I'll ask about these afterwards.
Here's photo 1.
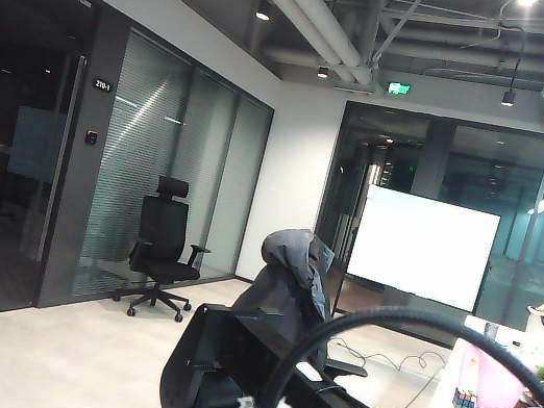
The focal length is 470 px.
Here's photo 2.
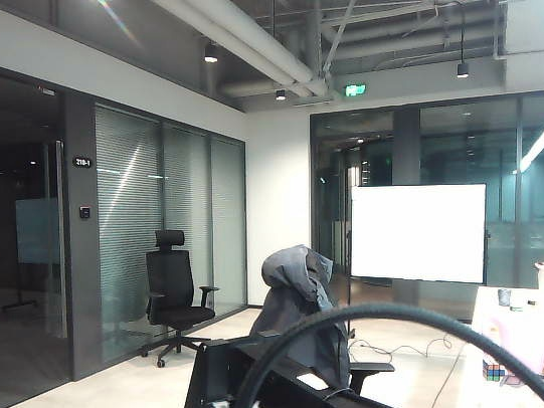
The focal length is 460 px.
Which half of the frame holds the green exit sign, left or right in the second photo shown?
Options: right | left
right

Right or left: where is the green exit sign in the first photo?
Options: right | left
right

